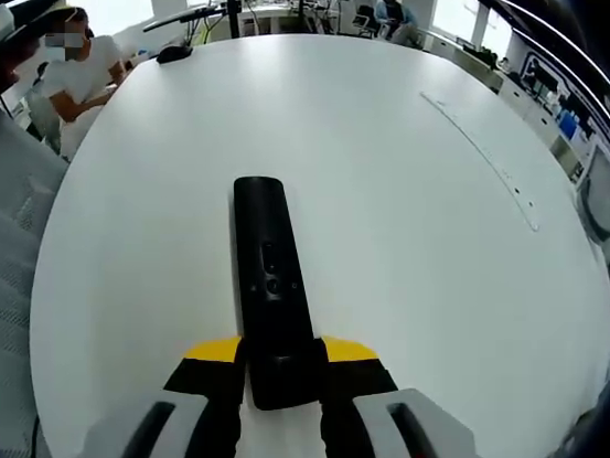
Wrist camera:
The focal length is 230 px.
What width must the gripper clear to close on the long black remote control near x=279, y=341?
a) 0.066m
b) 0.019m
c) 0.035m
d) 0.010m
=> c) 0.035m
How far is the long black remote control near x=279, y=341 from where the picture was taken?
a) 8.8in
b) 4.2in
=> b) 4.2in
